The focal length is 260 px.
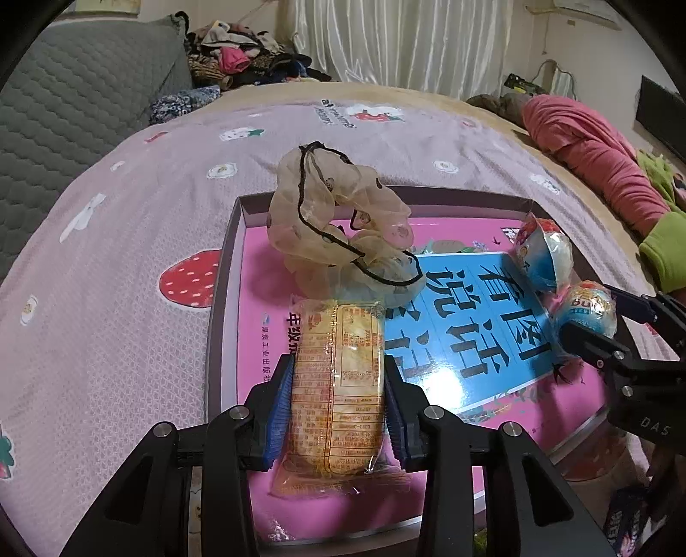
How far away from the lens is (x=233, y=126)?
0.376 m

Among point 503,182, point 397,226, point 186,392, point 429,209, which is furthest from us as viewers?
point 503,182

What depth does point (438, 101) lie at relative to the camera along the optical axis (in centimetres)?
84.5

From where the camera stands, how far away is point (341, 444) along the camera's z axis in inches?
3.54

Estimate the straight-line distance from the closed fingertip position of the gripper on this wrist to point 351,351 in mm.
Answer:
24

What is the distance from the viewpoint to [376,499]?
9.3cm

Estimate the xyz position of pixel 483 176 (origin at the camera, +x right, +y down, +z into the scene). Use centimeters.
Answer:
(18.8, -15.3, 28.4)

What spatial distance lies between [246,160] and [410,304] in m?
0.249

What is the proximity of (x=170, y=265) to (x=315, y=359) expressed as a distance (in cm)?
14.4

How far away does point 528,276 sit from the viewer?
0.552 ft

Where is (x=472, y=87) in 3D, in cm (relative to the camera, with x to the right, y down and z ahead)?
(135.9, -209.6, 181.2)

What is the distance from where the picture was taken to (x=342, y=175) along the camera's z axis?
153 mm

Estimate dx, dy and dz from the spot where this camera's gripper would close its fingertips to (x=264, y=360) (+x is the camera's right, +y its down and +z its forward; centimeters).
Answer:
(-3.9, 0.1, 0.5)

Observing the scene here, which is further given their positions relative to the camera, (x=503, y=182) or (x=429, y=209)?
(x=503, y=182)

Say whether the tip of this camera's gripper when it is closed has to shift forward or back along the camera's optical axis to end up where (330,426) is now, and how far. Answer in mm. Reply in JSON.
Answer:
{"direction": "back", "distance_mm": 37}

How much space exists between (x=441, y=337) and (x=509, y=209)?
0.607ft

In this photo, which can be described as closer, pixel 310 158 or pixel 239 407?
pixel 239 407

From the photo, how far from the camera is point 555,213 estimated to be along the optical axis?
266 mm

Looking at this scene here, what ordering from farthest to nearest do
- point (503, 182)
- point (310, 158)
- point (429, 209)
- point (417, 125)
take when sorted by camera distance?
point (417, 125), point (503, 182), point (429, 209), point (310, 158)

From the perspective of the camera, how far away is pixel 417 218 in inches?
8.63

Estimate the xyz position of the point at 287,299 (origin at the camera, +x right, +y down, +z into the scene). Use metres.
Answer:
(-0.032, 0.004, 0.161)

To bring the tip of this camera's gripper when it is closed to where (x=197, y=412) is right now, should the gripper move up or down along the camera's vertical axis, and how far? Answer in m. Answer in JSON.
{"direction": "down", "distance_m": 0.027}

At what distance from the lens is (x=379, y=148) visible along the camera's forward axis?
1.009ft

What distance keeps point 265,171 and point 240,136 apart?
0.155 metres

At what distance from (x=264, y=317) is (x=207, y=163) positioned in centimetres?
24.4

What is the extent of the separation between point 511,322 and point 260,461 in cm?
17.5

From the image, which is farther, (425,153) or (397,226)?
(425,153)
